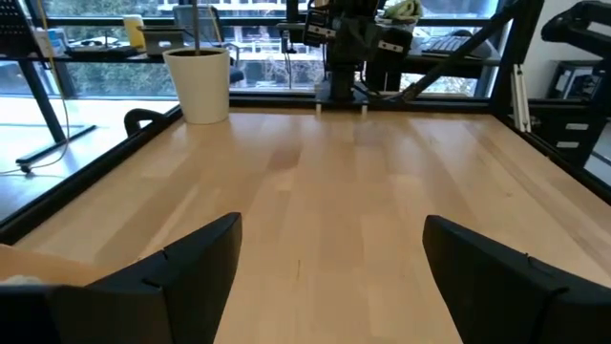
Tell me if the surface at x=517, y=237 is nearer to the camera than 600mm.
Yes.
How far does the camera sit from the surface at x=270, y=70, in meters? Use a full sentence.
Along the camera's viewing axis, the surface at x=270, y=70 is 3.430m out.
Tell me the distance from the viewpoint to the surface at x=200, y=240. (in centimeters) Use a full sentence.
The surface at x=200, y=240 appears at a camera distance of 8.0cm.
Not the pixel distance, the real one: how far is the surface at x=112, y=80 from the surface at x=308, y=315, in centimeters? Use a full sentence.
From the surface at x=112, y=80 to the surface at x=308, y=315 it is 407.3cm.
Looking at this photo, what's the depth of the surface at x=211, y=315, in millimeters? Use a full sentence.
The depth of the surface at x=211, y=315 is 80mm.
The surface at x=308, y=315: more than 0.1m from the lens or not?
Yes.
